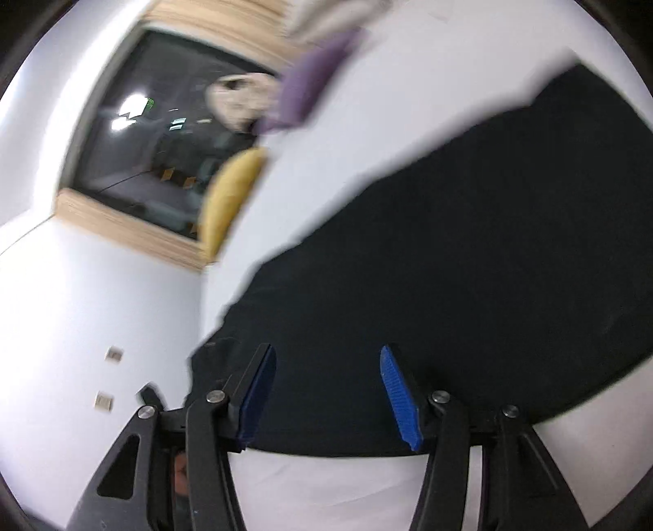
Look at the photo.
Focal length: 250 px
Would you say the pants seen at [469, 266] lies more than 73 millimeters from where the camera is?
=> Yep
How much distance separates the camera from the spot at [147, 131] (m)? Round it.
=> 1.93 meters
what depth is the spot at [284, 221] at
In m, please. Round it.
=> 0.44 meters
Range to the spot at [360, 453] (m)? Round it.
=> 0.15 meters
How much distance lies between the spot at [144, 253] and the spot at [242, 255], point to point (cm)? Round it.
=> 206 centimeters
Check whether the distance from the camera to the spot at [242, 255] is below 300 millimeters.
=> Nope
